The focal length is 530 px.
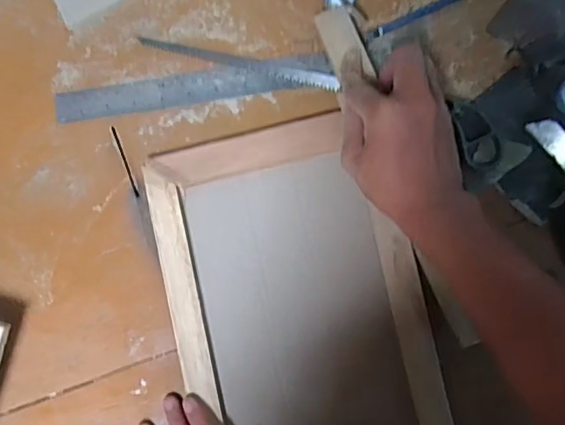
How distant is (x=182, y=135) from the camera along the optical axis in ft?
1.56

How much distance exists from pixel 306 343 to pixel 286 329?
2.0cm

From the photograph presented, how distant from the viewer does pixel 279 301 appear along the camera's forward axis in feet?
1.52

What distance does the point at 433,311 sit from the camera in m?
0.44

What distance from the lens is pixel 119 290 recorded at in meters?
0.47

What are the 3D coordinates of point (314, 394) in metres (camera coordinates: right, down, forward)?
(0.027, 0.155, 0.448)

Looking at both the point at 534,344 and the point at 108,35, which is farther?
the point at 108,35

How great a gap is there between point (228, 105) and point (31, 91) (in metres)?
0.18

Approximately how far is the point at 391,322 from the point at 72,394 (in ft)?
0.95

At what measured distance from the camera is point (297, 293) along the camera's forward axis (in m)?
0.46

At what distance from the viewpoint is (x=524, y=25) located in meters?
0.47

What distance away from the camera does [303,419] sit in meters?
0.44

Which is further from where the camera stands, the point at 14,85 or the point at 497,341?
the point at 14,85

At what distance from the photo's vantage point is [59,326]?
46.1cm

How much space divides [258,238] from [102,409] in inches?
8.14

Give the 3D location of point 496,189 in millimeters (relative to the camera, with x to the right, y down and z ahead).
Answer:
(178, -18, 462)

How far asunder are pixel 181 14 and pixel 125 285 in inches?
9.77

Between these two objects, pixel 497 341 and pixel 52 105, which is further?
pixel 52 105

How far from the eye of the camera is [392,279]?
0.45 metres

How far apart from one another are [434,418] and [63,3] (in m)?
0.49

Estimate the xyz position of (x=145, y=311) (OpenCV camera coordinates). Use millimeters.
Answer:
(-122, 88, 462)
